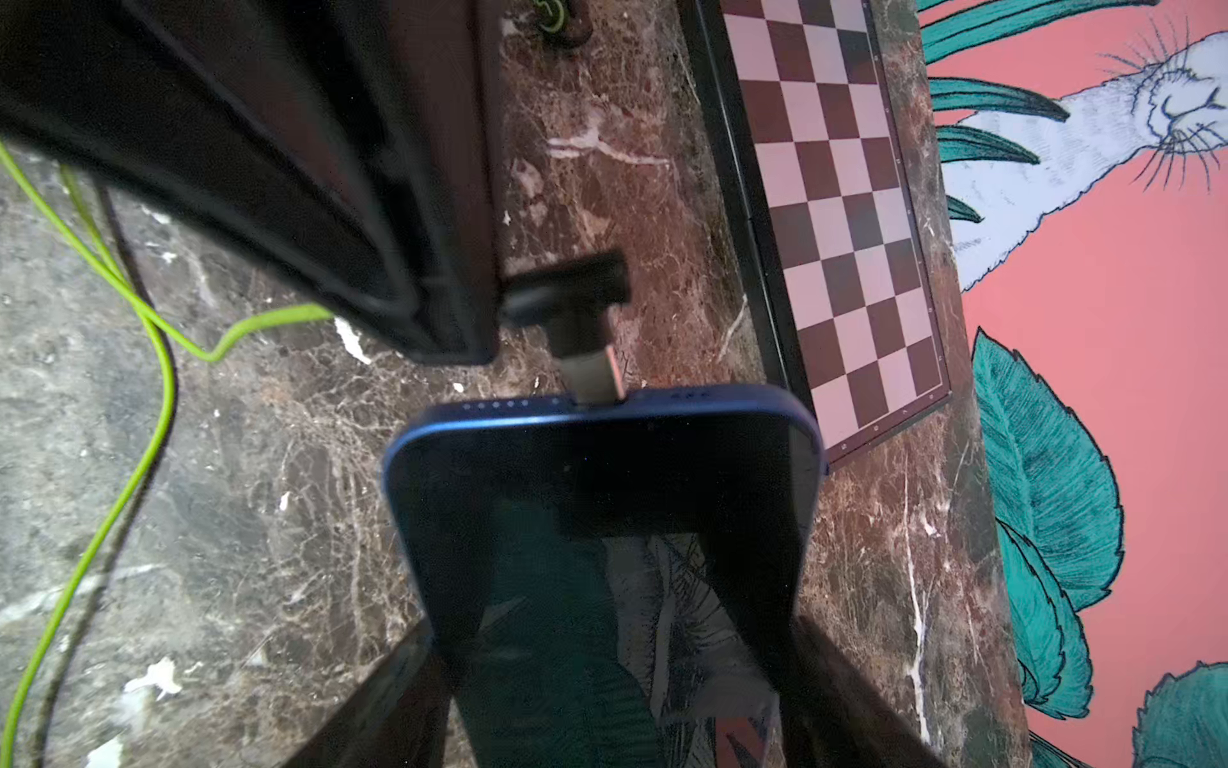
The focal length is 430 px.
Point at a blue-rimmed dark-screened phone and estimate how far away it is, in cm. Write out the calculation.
Position in the image: (603, 534)
Edges: (414, 576), (799, 576)
Span in the image = 799 - 414 = 385 px
Actual span ≈ 6.8 cm
Depth = focal length × actual span / span in the image = 430 × 6.8 / 385 = 7.6 cm
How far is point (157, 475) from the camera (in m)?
0.139
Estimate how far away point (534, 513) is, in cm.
7.0
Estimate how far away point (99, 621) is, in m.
0.131
